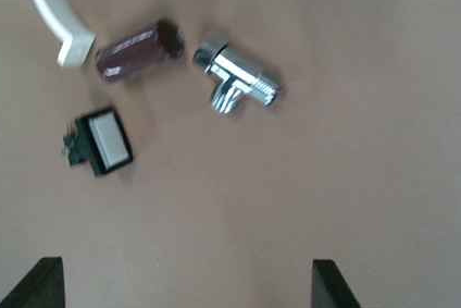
Q1. Does nudging the chrome fitting toward the left edge of the picture mean closing in on the brown block seen at (137, 52) sideways?
A1. yes

Q2. If I flick the black white-faced button seen at (104, 140) sideways toward whichever left-or-right border of the image is closest, does it go right or left?
A2. left

Q3. If the brown block seen at (137, 52) were dragged vertically to the bottom of the photo, would the bottom-right quarter contain it?
A3. no

Q4. If someone looked at this image through the back of the sheet, on which side of the black white-faced button seen at (104, 140) would they see the chrome fitting, left or right?
A4. left

